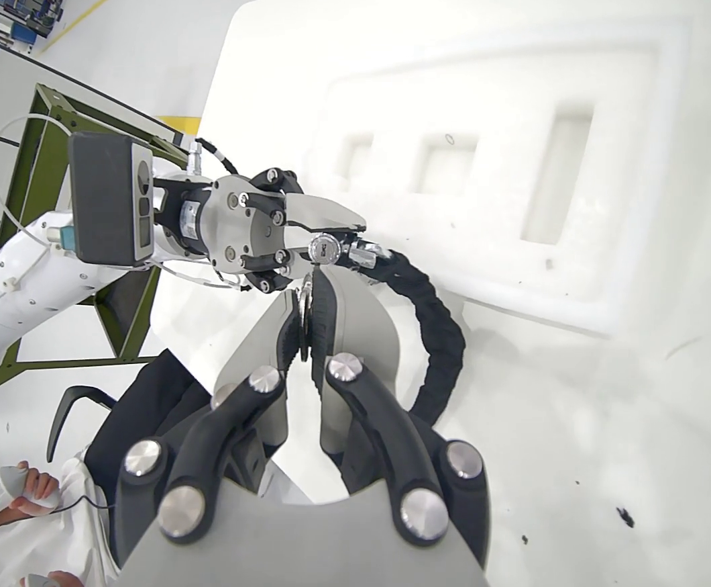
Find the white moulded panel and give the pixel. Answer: 504,83
